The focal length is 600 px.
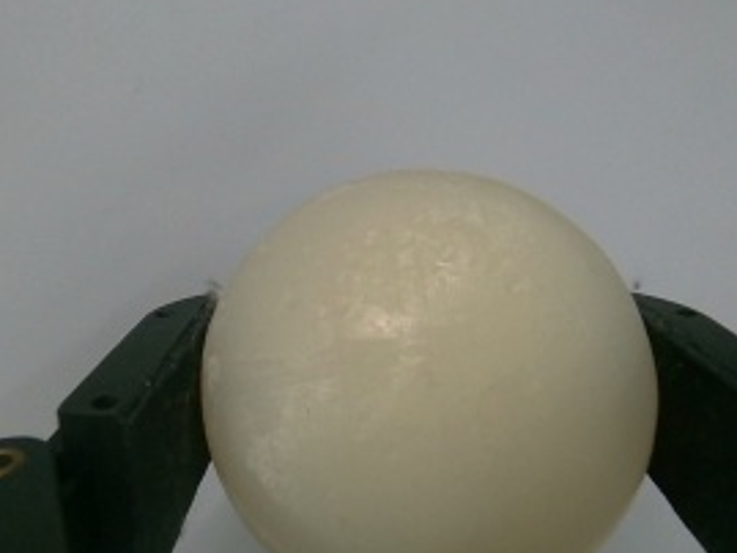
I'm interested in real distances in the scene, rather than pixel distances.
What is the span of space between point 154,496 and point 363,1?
193mm

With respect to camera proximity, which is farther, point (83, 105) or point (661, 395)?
point (83, 105)

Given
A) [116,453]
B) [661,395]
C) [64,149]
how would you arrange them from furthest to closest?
[64,149] > [661,395] > [116,453]

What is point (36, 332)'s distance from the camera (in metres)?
0.162

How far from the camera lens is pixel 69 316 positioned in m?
0.164

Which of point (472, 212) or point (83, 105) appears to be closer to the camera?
point (472, 212)

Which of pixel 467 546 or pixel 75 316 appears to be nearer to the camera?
pixel 467 546

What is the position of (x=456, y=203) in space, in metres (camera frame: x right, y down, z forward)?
(0.012, -0.010, 0.083)

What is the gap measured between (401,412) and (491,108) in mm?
146

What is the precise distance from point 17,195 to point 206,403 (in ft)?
0.455

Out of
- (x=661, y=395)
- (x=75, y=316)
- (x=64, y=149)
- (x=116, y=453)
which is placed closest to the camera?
(x=116, y=453)

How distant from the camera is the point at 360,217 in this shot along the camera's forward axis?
0.271ft

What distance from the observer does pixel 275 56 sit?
205mm

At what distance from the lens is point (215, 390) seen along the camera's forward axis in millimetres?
79

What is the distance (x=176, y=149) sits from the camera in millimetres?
188

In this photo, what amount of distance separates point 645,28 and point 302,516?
208 mm

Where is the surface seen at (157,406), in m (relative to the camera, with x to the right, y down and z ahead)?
(-0.026, 0.016, 0.071)

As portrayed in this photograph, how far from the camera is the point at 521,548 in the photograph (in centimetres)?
7.1

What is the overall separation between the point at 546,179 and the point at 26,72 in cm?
17.7

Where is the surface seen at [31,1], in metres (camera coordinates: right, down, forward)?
(-0.123, -0.101, 0.217)

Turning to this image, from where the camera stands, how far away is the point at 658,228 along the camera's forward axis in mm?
175

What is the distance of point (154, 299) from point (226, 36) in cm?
10.0

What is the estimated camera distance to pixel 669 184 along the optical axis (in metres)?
0.182
